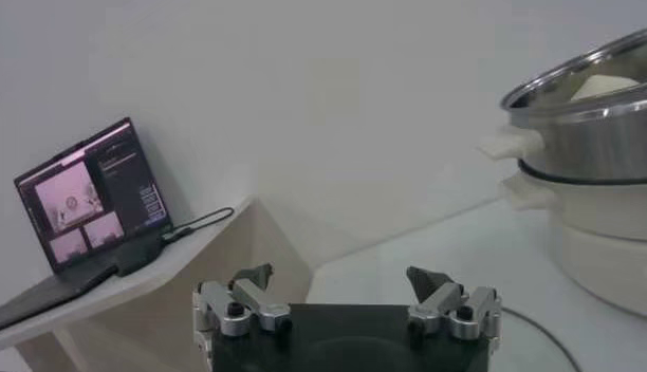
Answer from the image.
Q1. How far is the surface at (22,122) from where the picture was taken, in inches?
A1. 32.4 inches

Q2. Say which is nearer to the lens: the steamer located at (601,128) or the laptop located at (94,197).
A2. the steamer

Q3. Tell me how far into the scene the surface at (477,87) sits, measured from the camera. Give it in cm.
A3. 63.0 centimetres

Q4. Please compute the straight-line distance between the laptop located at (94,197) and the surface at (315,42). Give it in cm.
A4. 59.3 centimetres

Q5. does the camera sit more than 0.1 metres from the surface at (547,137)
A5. yes

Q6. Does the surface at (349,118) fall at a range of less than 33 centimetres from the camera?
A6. no

